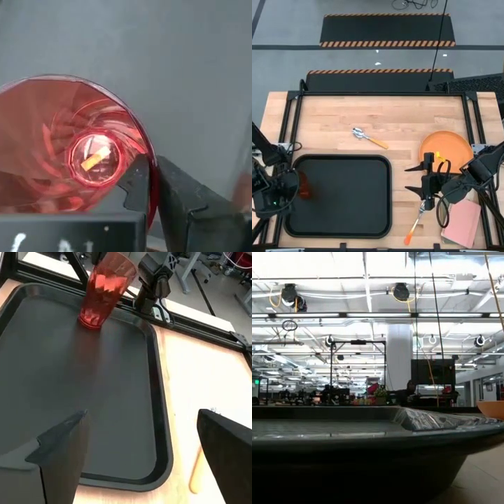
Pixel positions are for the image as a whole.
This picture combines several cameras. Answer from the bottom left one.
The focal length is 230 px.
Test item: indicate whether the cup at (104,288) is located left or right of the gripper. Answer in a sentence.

In this image, the cup at (104,288) sits on the gripper's left.

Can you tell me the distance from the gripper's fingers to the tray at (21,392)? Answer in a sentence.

The tray at (21,392) sits 317 mm from the gripper's fingertips.

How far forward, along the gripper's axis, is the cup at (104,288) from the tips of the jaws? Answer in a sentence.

Looking down the gripper's axis, the fingertips are behind the cup at (104,288) by 402 mm.

